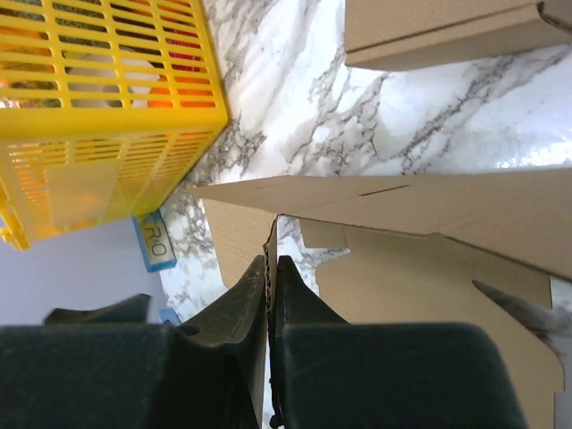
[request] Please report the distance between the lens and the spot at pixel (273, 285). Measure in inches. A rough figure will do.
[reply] 4
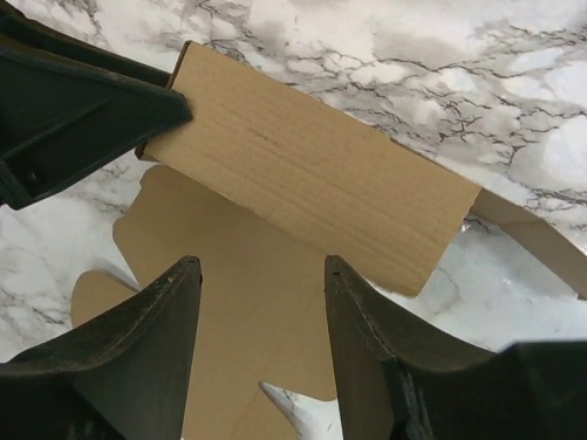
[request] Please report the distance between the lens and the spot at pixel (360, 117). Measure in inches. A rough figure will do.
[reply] 12
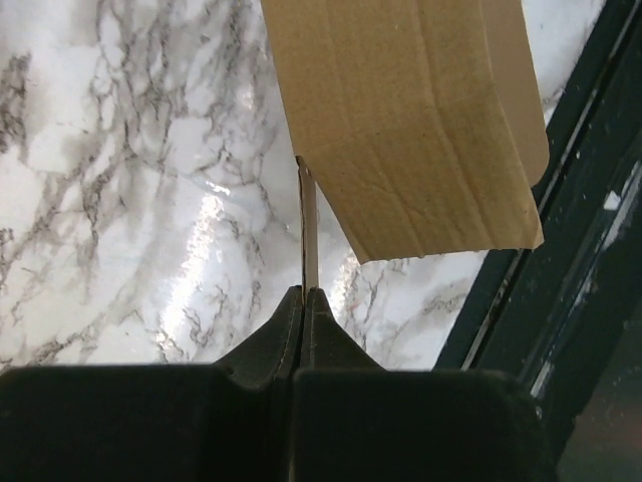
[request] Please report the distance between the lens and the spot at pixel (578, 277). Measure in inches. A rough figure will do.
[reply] 14
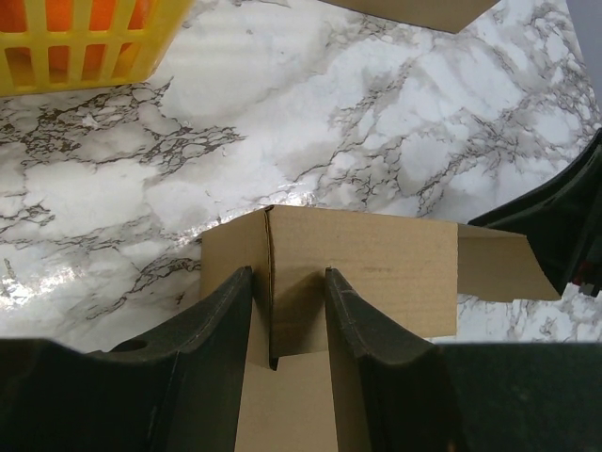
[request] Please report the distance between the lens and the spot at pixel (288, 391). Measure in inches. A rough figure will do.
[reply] 10
